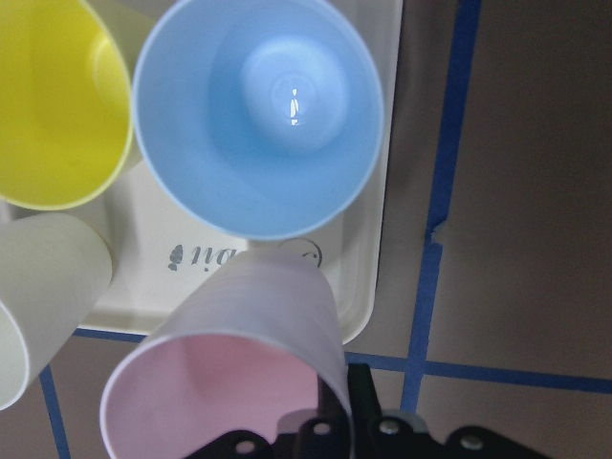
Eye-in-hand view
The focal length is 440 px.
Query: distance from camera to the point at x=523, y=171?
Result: 21.3 cm
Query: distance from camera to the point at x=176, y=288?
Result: 25.9 cm
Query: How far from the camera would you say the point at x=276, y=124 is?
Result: 21.1 cm
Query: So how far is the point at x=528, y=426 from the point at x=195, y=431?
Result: 20.4 cm
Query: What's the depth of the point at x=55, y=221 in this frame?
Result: 23.4 cm
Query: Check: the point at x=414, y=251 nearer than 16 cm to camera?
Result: no
